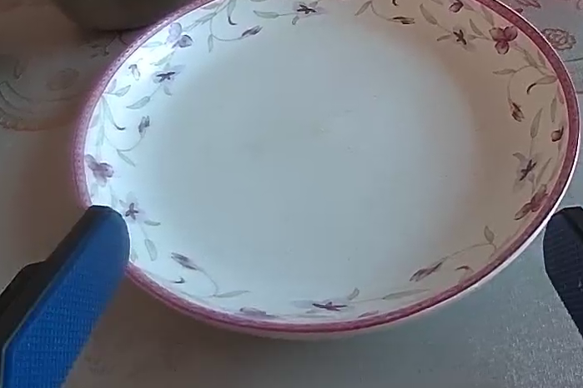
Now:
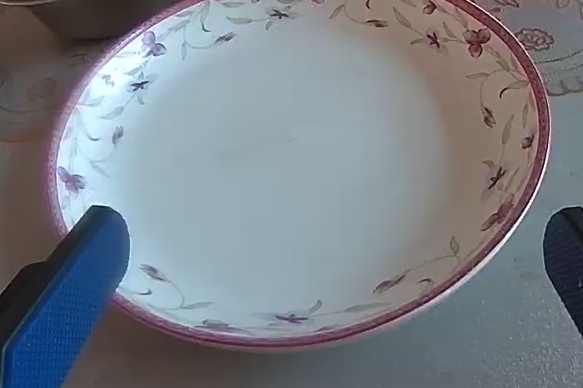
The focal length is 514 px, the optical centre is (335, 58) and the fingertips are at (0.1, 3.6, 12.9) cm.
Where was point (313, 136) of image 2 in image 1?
[343, 128]
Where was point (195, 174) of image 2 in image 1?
[225, 164]
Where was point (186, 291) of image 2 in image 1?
[219, 280]
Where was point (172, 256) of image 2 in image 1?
[203, 244]
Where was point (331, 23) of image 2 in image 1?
[358, 19]
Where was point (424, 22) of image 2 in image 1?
[451, 19]
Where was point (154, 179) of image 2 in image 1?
[182, 169]
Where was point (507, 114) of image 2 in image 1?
[535, 109]
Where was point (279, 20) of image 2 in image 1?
[306, 15]
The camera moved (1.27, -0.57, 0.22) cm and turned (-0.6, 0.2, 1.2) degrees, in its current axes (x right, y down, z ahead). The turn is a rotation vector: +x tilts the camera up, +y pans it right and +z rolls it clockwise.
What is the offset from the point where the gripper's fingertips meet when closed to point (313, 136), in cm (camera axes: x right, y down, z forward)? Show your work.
Same point in image 1: (343, 128)
Lens distortion: small
Corrected for the turn = (343, 128) rotated by (0.6, -0.2, -1.2) degrees = (343, 122)
Shift in x = 343 - 313 = 30 px
Pixels from centre = 343 - 335 = 8 px
Depth = (focal length * move right - pixels from centre * move ahead) / shift = (514 * 1.27 - 8 * 0.22) / 30 = (652.78 - 1.76) / 30 = 651.02 / 30 = 21.7 cm
Right of the camera = (x - centre x) * depth / focal length = (313 - 335) * 21.7 / 514 = -0.9 cm
Down from the camera = (y - centre y) * depth / focal length = (136 - 58) * 21.7 / 514 = 3.3 cm
Offset = (right, down, depth) - fingertips = (-0.9, 3.3, 21.7) - (0.1, 3.6, 12.9) = (-1.0, -0.3, 8.8) cm
Would closing now pinch that exact spot? no
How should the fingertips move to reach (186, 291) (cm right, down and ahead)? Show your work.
Same point in image 1: (219, 280)
Lens distortion: too large to triangulate
Estimated depth ≈ 15.5 cm
Right of the camera ≈ -5.0 cm
Down from the camera ≈ 7.9 cm
Offset = (right, down, depth) - fingertips = (-5.0, 7.9, 15.5) - (0.1, 3.6, 12.9) = (-5.1, 4.3, 2.6) cm
Would closing now pinch that exact spot? no
